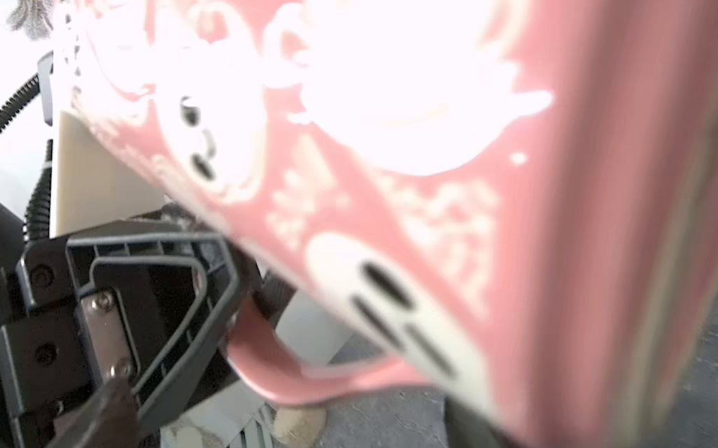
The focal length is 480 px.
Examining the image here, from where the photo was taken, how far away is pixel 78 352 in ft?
0.534

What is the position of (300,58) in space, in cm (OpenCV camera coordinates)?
(-0.7, -1.8, 5.2)

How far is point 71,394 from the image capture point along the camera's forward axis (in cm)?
16.2

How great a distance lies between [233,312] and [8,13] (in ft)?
2.038

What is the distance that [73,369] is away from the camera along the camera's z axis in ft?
0.529

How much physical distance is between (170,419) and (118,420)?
65 mm

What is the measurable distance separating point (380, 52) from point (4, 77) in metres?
0.681

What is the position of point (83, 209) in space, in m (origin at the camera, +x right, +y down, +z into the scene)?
(-0.109, -0.005, 0.177)

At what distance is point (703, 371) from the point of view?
0.393 m

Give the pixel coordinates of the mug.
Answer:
(435, 92)

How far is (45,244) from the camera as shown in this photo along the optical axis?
15.8cm

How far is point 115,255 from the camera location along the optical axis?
0.489ft

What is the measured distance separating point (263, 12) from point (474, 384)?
4.4 centimetres

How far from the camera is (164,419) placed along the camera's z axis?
0.150 meters

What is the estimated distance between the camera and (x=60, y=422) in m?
0.161
